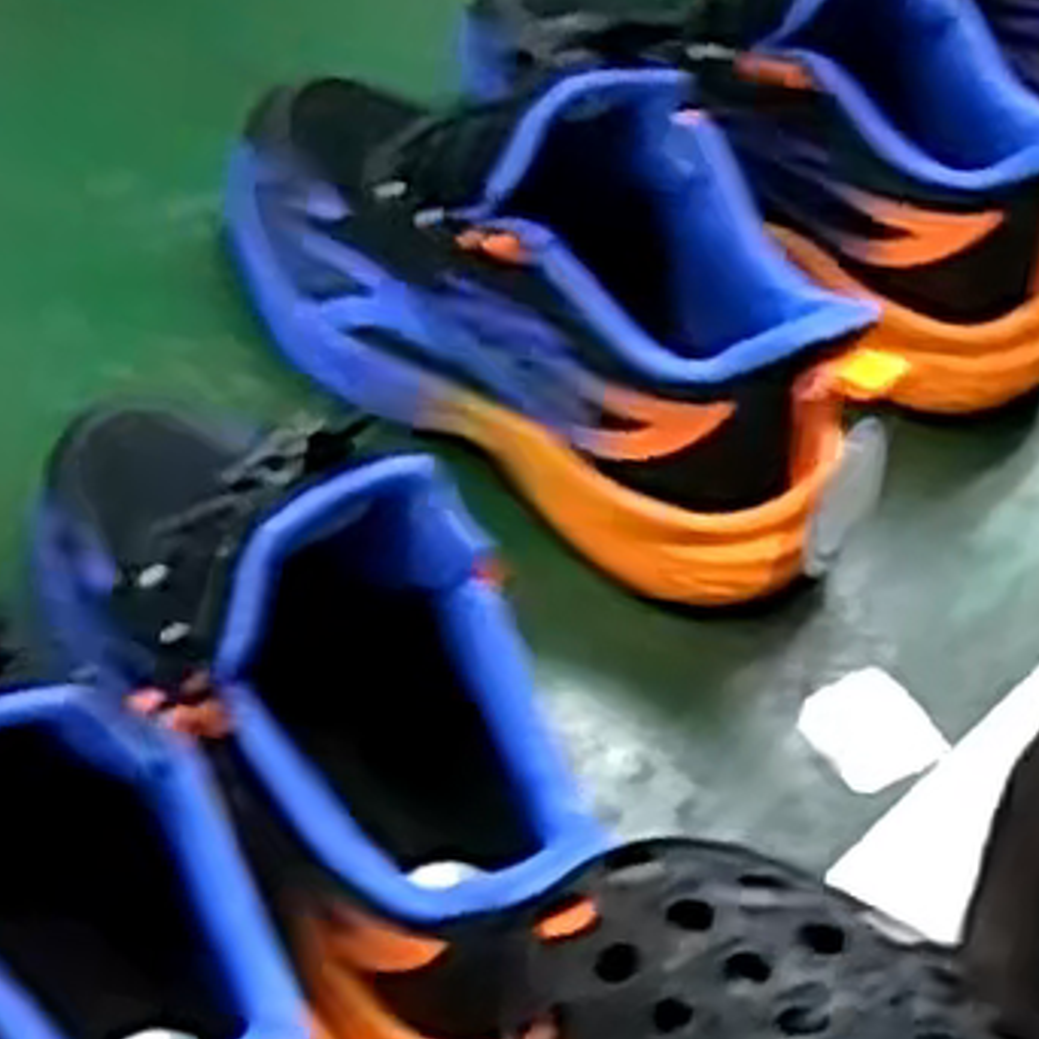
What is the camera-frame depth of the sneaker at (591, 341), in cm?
62.0
